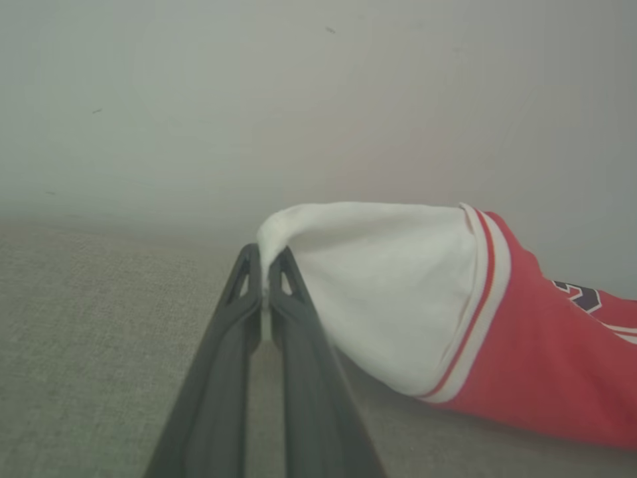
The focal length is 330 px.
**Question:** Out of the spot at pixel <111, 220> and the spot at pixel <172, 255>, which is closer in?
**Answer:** spot at pixel <172, 255>

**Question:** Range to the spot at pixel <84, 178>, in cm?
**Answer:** 34.1

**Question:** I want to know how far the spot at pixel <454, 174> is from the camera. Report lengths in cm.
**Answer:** 37.9

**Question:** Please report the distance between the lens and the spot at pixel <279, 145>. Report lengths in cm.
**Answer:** 34.1

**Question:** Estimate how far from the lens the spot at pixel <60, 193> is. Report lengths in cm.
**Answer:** 34.8

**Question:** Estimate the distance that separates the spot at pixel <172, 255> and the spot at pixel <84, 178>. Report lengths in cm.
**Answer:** 20.1

